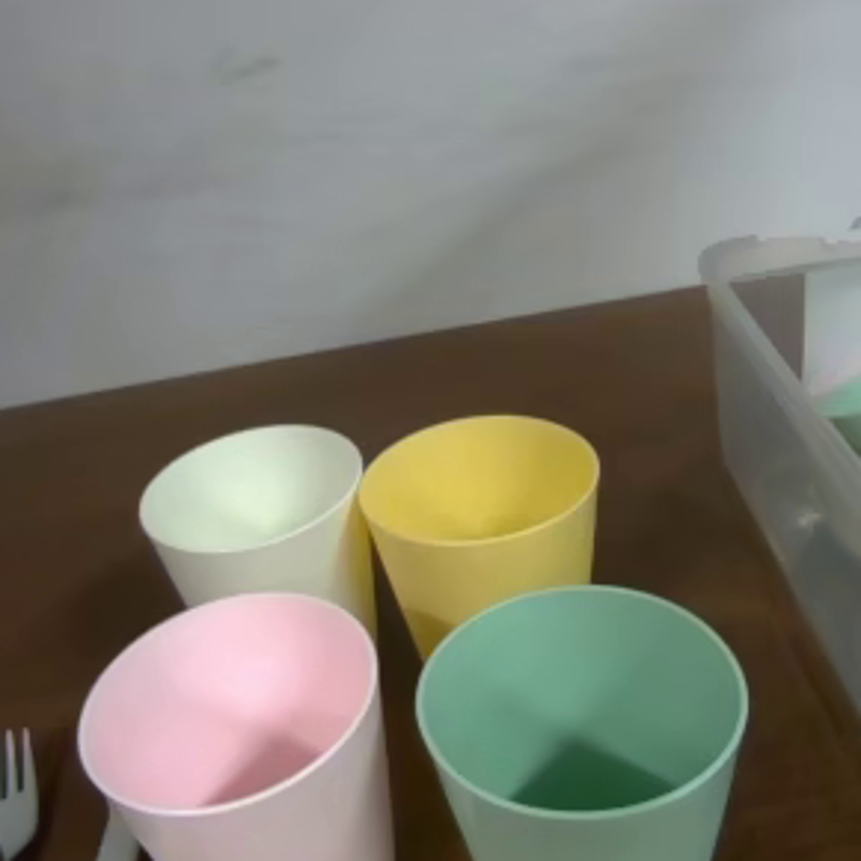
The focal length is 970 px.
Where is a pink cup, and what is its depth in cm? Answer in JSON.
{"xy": [233, 758], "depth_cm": 28.7}
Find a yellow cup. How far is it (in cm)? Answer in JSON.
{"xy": [485, 485], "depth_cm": 34.6}
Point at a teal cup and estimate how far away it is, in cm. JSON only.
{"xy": [583, 684], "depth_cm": 26.8}
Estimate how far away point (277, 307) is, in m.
0.595
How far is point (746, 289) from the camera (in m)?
0.401
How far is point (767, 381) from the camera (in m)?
0.324
